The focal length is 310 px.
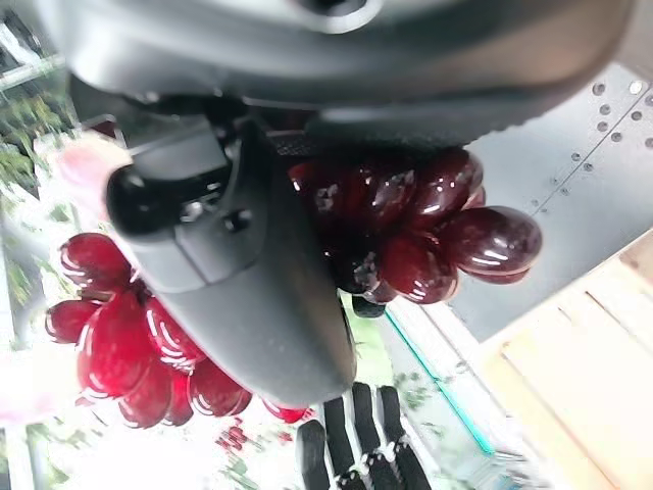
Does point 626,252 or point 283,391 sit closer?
point 283,391

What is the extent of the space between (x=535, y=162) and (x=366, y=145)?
453 millimetres

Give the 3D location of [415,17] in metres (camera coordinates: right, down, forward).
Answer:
(0.012, -0.032, 0.042)

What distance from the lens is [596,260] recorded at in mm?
408

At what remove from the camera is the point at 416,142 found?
80 mm

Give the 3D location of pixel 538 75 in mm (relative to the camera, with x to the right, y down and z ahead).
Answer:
(36, -30, 52)

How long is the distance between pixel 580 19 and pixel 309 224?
0.192 ft

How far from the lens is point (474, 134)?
7.3 cm

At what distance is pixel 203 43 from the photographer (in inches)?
1.62

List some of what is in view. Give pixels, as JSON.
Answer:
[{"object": "grapes", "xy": [408, 230]}]

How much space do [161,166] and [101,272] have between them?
0.244ft

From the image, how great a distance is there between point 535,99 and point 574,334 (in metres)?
0.587

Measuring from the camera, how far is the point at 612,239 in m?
0.377

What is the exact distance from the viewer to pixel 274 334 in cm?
7.0

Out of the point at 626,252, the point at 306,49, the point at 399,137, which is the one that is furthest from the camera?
the point at 626,252

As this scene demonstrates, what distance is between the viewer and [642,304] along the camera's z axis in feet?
1.219

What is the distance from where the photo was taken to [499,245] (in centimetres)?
9.0

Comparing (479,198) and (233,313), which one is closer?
(233,313)
